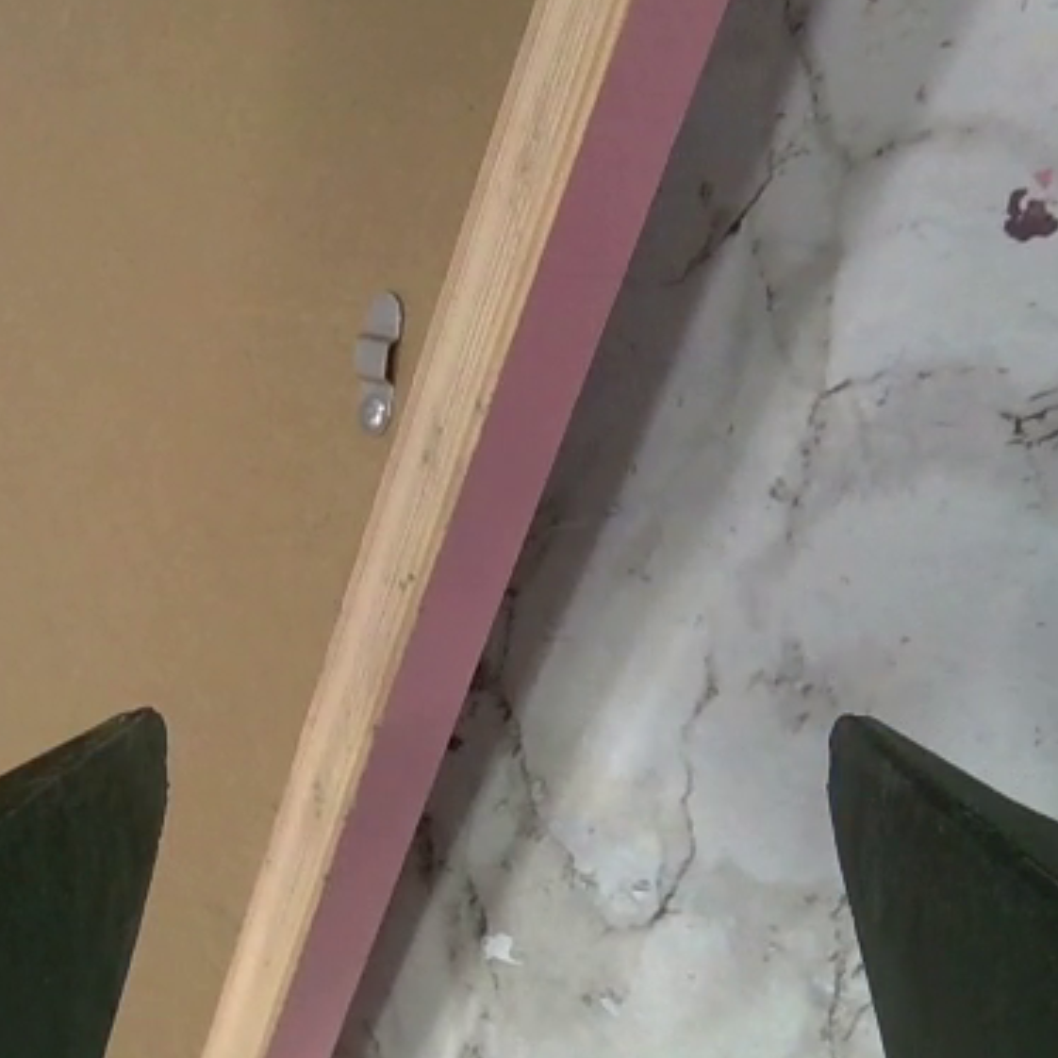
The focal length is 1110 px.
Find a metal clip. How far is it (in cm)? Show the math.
Position in the image: (383, 326)
Edges: (368, 431), (384, 293)
Apparent size = √((384 − 368)² + (431 − 293)²) = 139 px
True size ≈ 2.2 cm
Depth = focal length × true size / apparent size = 1110 × 2.2 / 139 = 17.6 cm
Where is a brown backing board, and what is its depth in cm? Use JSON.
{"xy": [94, 171], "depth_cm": 23.1}
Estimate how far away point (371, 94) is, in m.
0.178
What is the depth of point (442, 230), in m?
0.170
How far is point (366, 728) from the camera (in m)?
0.173
